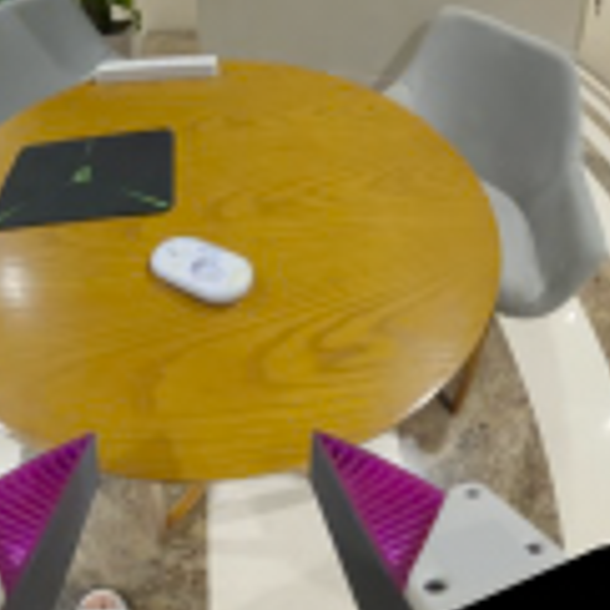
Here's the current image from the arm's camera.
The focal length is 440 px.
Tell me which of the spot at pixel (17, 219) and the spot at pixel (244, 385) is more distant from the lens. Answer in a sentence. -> I'd go with the spot at pixel (17, 219).
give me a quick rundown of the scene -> A round wooden table with a dark flat mat, a white rounded oblong object and a long white item near the far edge. Chairs stand around it on a floor of pale and brownish stone, with a bit of greenery at the top left. The open gripper fingers show at the bottom of the frame.
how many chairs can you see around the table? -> Two chairs are visible.
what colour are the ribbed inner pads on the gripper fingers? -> Magenta-purple
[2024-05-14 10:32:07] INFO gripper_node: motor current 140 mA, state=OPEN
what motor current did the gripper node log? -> The gripper node logged a motor current of 140 mA.
